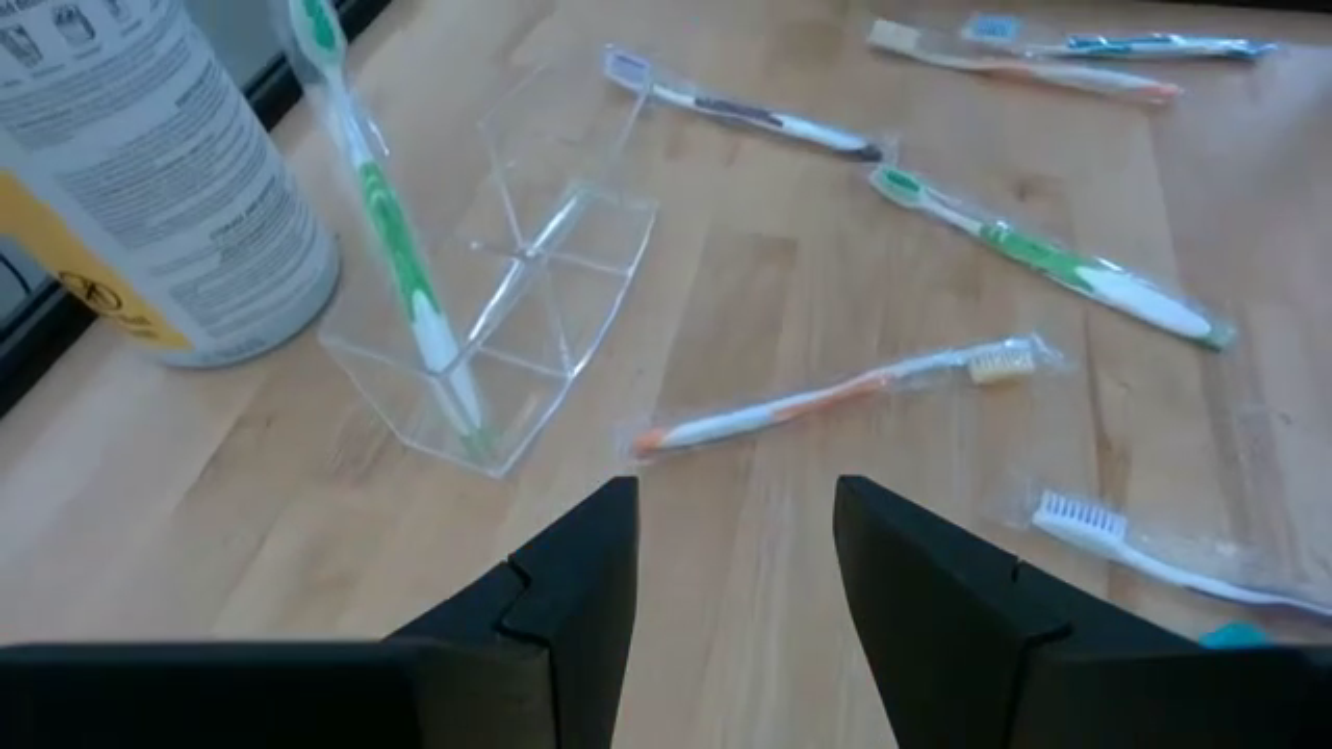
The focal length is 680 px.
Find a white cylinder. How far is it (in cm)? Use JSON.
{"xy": [144, 169], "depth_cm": 24.5}
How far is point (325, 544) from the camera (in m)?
0.274
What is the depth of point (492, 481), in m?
0.287
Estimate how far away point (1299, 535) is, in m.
0.257
